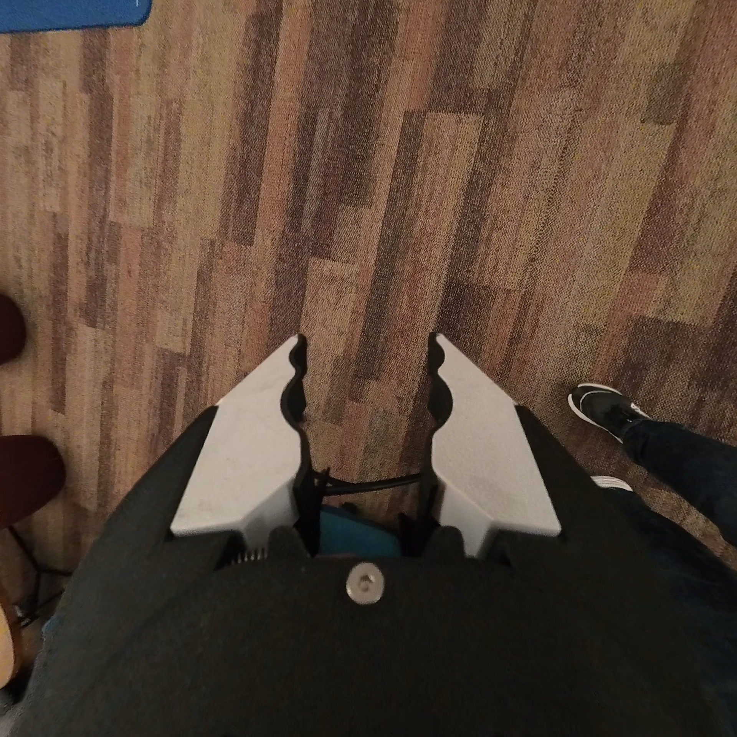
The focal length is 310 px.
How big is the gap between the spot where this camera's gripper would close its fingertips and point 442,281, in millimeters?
977

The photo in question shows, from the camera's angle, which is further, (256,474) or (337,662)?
(256,474)

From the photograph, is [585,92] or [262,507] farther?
[585,92]

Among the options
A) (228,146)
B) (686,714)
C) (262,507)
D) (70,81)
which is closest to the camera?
(686,714)

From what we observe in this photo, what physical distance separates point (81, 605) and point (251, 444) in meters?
0.038

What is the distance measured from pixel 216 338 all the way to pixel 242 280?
27.6 centimetres

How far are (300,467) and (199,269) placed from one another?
1.480 metres

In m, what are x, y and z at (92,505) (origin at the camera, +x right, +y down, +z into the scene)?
(-1.503, 0.745, 1.683)

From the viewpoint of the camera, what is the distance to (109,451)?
1.593 m

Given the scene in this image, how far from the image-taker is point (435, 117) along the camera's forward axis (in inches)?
39.07

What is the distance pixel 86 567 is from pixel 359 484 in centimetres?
86.1

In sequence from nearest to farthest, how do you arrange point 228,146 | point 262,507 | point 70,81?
point 262,507 → point 228,146 → point 70,81

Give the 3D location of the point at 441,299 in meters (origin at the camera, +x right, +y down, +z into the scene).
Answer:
(0.250, -0.235, 1.062)

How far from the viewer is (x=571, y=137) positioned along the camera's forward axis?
0.905 metres

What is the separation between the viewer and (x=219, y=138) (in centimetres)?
120.0

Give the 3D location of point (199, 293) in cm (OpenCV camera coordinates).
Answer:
(-71.9, -32.0, 131.8)

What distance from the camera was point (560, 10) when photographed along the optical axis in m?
0.873

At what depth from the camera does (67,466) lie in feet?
5.557

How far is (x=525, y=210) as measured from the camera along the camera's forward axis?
96.1 cm

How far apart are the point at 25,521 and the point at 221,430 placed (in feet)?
9.361

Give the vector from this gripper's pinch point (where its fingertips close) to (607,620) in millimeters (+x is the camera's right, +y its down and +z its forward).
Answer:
(37, 55, -103)

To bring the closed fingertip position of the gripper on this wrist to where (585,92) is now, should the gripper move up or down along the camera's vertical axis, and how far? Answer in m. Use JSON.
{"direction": "up", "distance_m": 0.773}

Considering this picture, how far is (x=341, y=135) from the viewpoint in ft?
3.536

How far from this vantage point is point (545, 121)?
3.008 ft

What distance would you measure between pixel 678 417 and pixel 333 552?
1069 millimetres

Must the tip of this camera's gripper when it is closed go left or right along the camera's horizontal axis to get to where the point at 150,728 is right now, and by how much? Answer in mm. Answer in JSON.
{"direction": "left", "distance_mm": 26}

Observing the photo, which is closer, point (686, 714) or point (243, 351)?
point (686, 714)
